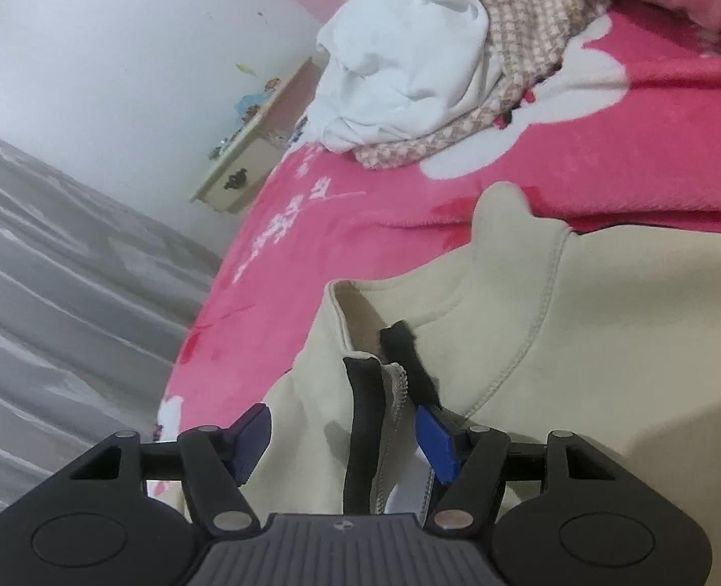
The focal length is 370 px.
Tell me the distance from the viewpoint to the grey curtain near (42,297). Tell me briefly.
Somewhere near 98.5 centimeters.

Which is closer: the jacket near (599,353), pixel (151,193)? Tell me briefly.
The jacket near (599,353) is nearer the lens.

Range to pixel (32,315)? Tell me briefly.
Its depth is about 94.0 centimeters.

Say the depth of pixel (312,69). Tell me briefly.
Close to 108.1 centimeters.

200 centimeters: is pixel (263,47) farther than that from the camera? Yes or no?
no

